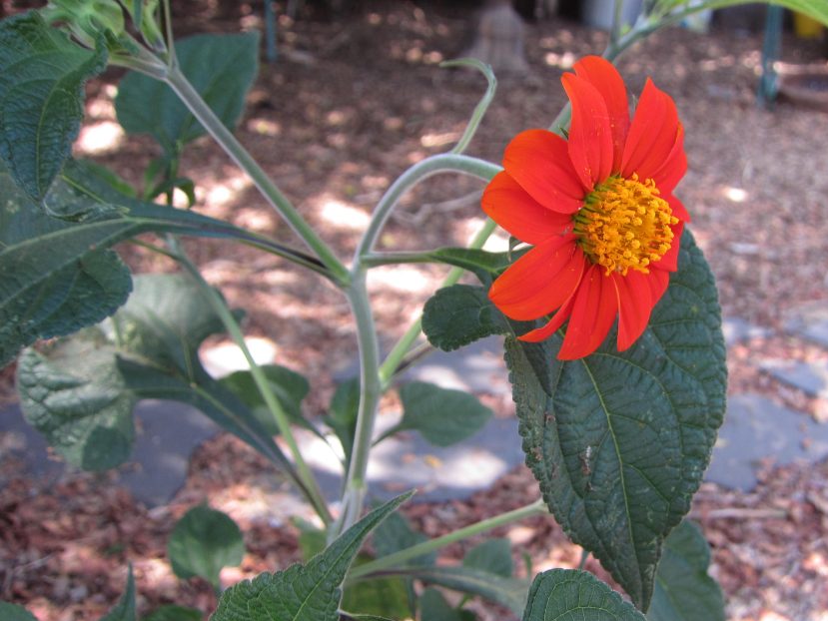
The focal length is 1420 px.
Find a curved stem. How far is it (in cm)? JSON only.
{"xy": [265, 392], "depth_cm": 42.5}
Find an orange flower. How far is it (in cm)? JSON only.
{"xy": [591, 214], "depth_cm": 32.6}
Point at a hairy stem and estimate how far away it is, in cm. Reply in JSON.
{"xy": [448, 539], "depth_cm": 42.5}
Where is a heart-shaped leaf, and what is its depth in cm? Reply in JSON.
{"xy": [628, 427], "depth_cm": 34.1}
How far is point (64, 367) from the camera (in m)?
0.431
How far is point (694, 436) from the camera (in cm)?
34.0
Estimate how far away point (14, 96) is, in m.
0.308
